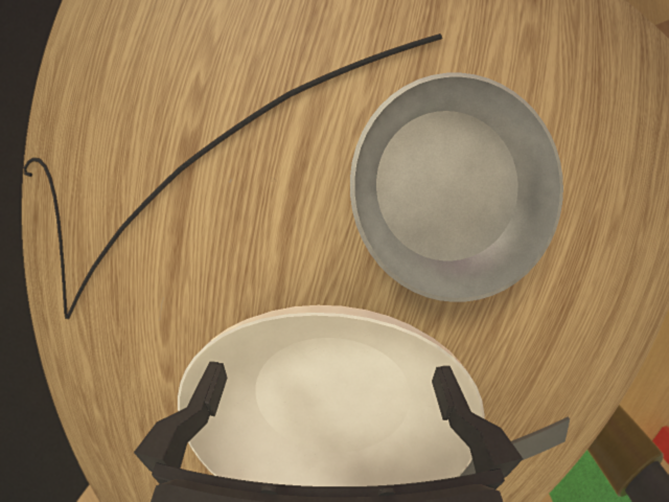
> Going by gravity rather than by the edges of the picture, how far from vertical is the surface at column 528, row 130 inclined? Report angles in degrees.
19 degrees.
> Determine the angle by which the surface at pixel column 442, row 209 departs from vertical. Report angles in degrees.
90 degrees.
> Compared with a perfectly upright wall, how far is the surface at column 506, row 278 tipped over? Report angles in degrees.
10 degrees.
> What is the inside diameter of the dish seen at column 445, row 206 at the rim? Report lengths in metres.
0.103 m.
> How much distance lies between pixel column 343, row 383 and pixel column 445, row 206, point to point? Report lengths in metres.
0.123 m.
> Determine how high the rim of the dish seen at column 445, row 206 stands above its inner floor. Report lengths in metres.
0.026 m.
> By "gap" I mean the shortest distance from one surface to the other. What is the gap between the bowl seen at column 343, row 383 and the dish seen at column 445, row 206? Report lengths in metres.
0.015 m.
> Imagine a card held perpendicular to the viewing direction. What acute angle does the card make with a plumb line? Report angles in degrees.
76 degrees.
